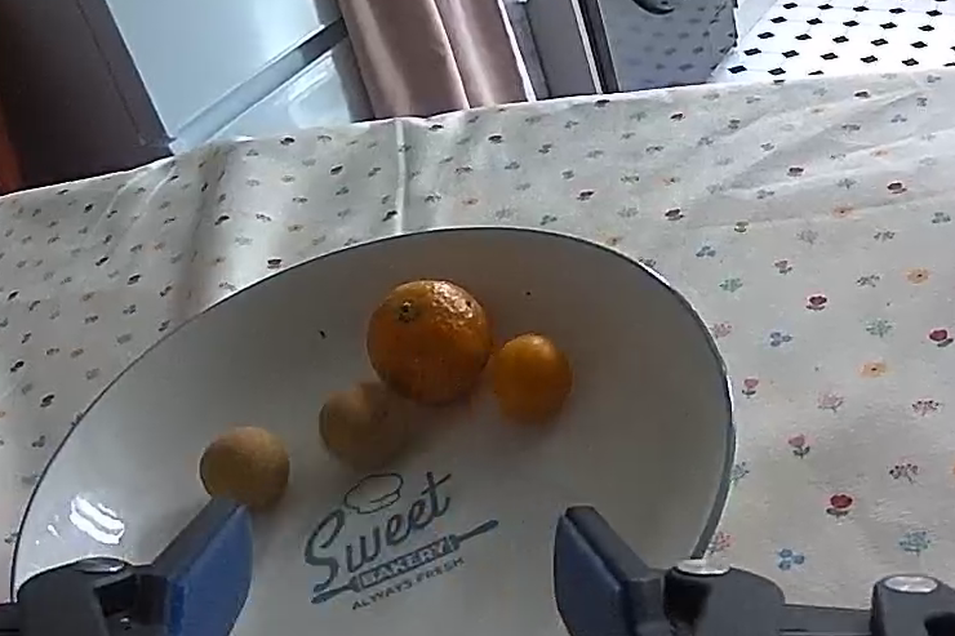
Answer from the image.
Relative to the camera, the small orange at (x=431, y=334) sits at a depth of 29.0cm.
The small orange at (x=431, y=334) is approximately 3.8cm in width.
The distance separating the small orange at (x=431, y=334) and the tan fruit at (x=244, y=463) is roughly 6.9cm.
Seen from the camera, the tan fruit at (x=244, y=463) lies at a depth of 28.7cm.
